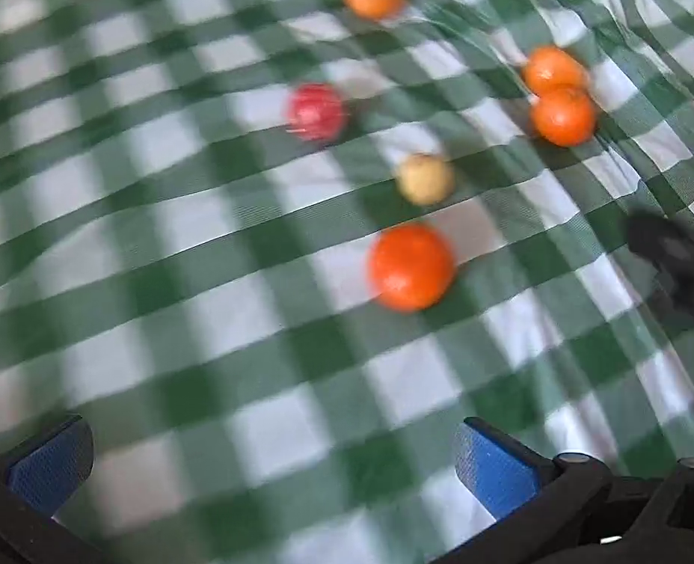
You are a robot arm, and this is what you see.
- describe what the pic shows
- A gripper with blue-padded fingers is open over a checked cloth with several orange fruits, a round red item and a small pale yellow one spread across it.
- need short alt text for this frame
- Round orange, red and pale yellow items scattered in front of an open gripper.
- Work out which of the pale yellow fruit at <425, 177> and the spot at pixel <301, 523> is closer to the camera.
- the spot at pixel <301, 523>
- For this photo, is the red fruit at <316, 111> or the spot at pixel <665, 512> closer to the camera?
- the spot at pixel <665, 512>
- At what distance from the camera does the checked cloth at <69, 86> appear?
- roughly 291 mm
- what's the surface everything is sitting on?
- A slightly wrinkled green and white checked cloth.
